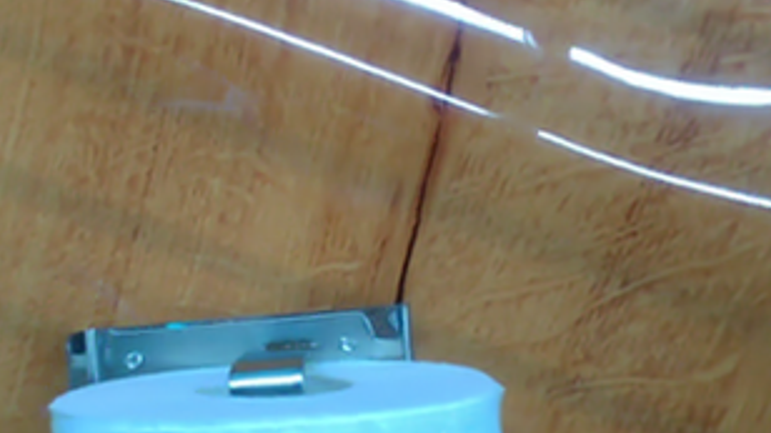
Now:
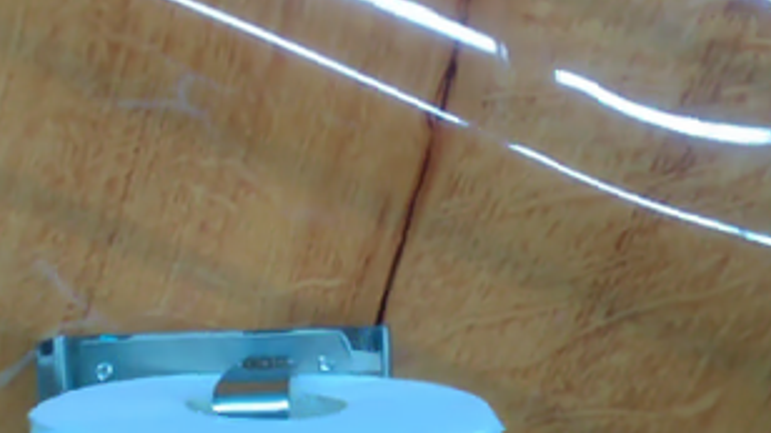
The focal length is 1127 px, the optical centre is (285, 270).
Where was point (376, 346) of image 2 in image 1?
[396, 328]
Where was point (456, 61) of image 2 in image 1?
[460, 45]
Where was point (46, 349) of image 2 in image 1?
[77, 342]
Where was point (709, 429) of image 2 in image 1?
[729, 392]
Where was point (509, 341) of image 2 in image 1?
[525, 315]
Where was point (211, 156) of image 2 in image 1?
[226, 150]
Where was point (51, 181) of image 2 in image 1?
[74, 182]
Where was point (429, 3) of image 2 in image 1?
out of view
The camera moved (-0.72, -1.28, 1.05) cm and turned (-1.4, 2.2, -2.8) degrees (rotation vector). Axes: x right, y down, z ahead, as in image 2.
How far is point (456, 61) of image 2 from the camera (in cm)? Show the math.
Same point in image 1: (460, 45)
Lens distortion: small
With the camera's turn undone = (460, 45) rotated by (1.4, -2.2, 2.8) degrees = (428, 25)
Disparity in y = 25 - 61 = -36 px
Pixels from centre = 25 - 270 = -245 px
Depth = (focal length · move down - pixels from centre · move ahead) / disparity = (1127 · (-1.28) - (-245) · 1.05) / (-36) = (-1442.56 - (-257.25)) / (-36) = -1185.31 / (-36) = 32.9 cm
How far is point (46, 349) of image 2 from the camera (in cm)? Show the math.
Same point in image 1: (77, 342)
Lens distortion: small
With the camera's turn undone = (77, 342) rotated by (1.4, -2.2, 2.8) degrees = (30, 303)
Disparity in y = 303 - 349 = -46 px
Pixels from centre = 303 - 270 = 33 px
Depth = (focal length · move down - pixels from centre · move ahead) / disparity = (1127 · (-1.28) - 33 · 1.05) / (-46) = (-1442.56 - 34.65) / (-46) = -1477.21 / (-46) = 32.1 cm
